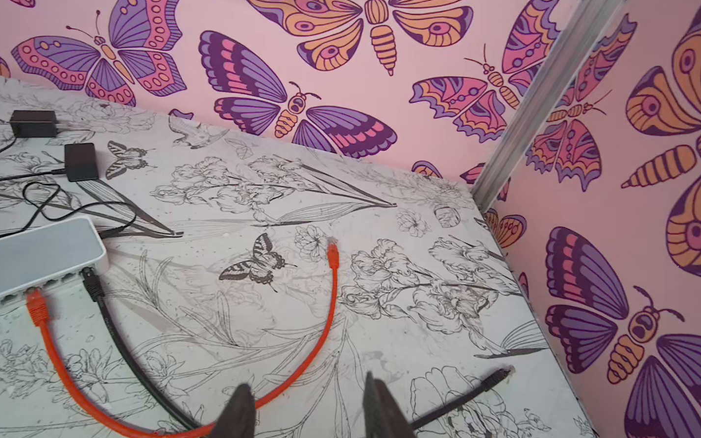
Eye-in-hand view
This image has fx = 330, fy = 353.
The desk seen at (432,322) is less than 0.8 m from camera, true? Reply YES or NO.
YES.
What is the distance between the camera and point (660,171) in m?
About 0.408 m.
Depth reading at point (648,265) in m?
About 0.401 m.
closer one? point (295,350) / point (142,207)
Point (295,350).
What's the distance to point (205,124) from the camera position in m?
About 0.586 m.
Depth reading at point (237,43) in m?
About 0.530 m.
